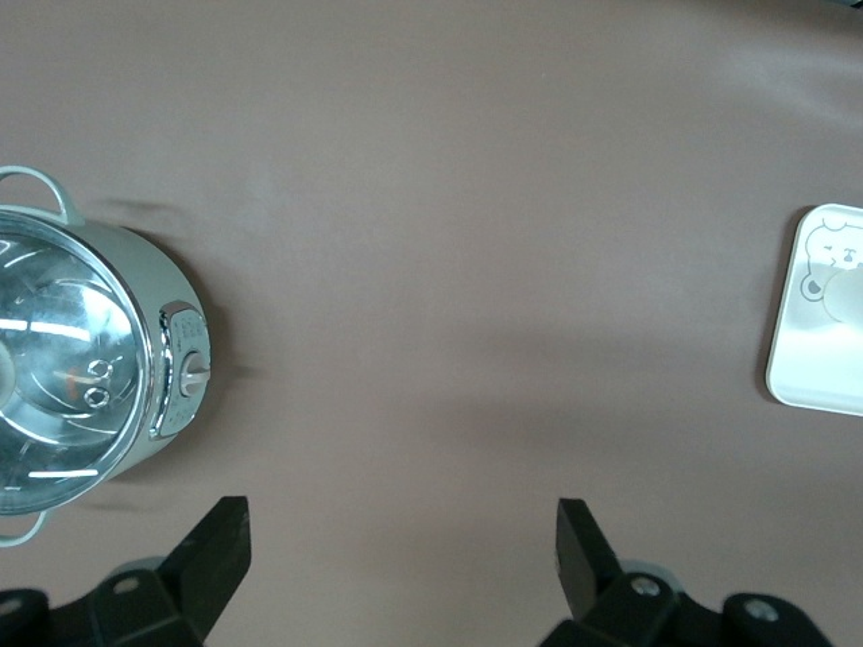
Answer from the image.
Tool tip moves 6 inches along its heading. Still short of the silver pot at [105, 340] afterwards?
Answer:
Yep.
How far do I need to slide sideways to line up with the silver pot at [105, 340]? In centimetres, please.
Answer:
30.3 centimetres left.
